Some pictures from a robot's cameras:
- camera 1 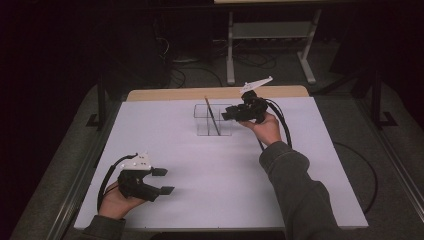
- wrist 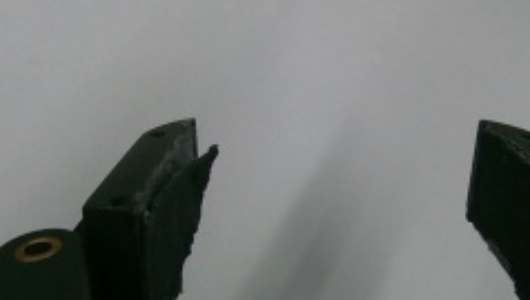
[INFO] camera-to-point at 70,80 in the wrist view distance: 194 mm
